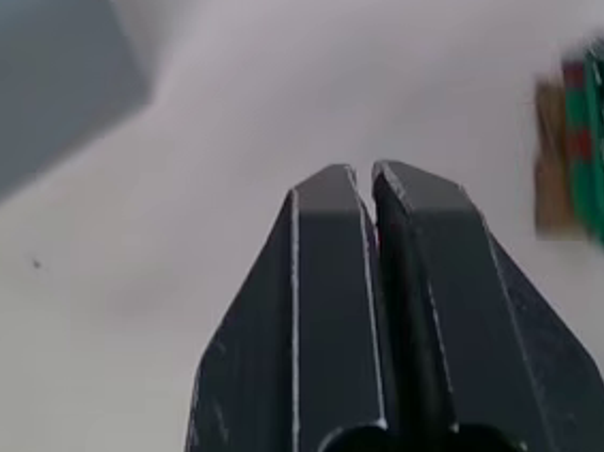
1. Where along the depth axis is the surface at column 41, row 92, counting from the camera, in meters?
0.179 metres.
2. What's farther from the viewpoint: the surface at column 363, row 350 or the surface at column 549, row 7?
The surface at column 549, row 7.
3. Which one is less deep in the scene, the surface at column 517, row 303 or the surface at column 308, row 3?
The surface at column 517, row 303.
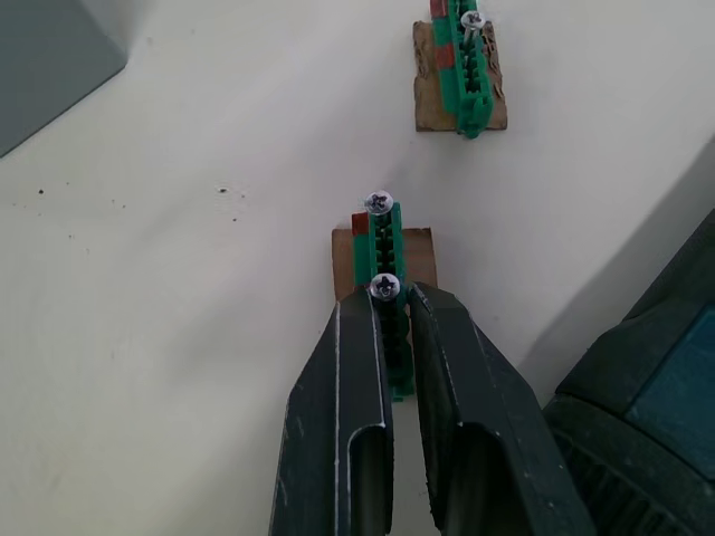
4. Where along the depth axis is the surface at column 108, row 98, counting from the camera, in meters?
0.144 metres.
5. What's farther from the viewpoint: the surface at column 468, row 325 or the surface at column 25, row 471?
The surface at column 25, row 471.
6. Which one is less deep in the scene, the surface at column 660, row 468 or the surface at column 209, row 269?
The surface at column 660, row 468.
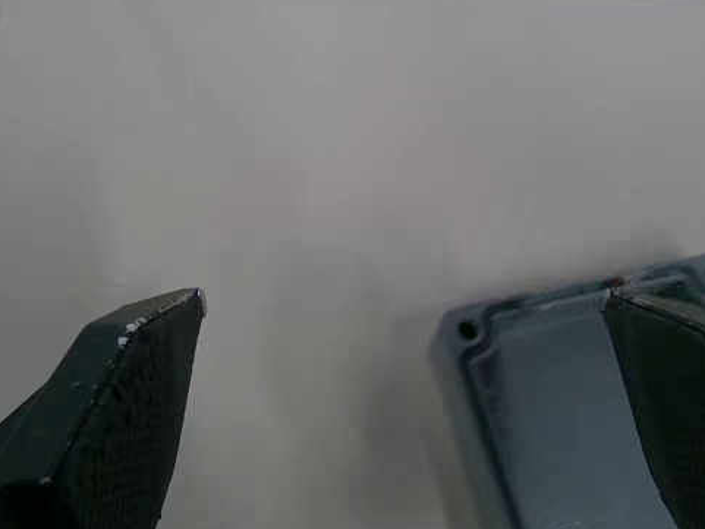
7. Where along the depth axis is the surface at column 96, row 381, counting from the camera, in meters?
0.062 metres.
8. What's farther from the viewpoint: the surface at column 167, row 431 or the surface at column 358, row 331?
The surface at column 358, row 331.
